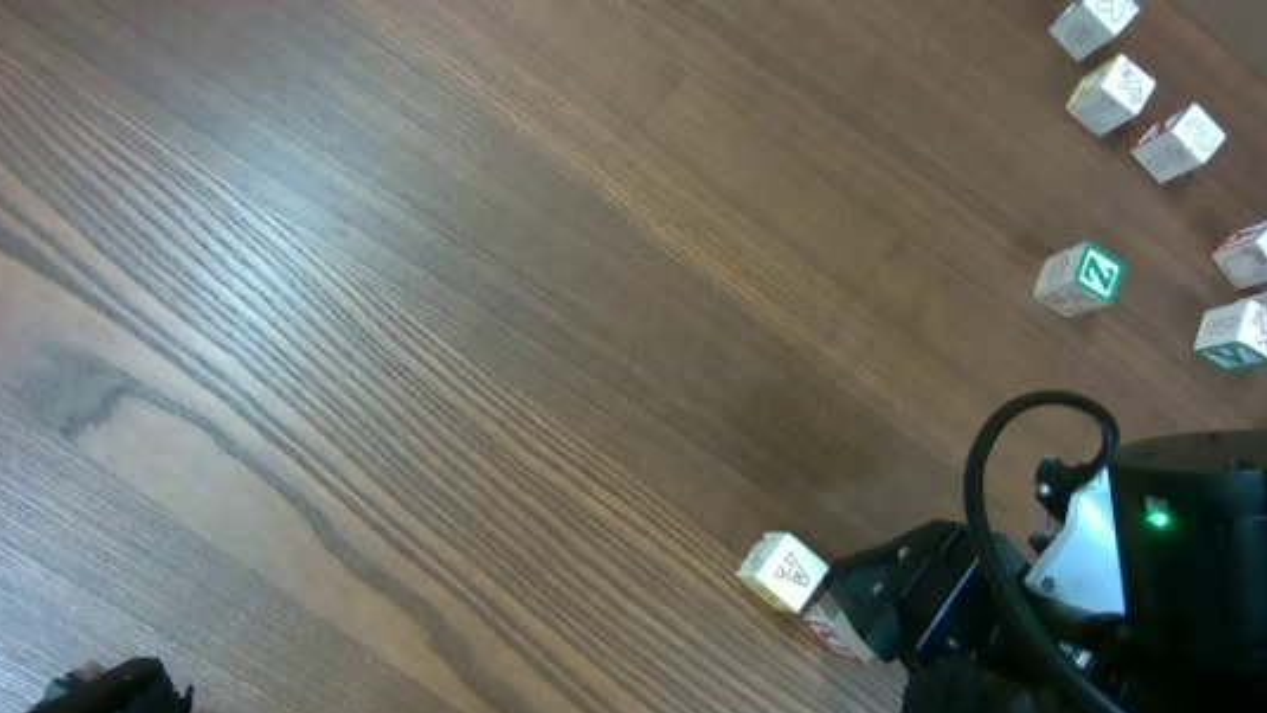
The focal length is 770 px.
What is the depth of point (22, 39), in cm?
39.0
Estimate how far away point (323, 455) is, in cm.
38.9
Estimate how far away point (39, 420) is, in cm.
36.7
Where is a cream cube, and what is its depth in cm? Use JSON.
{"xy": [1107, 103], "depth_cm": 48.8}
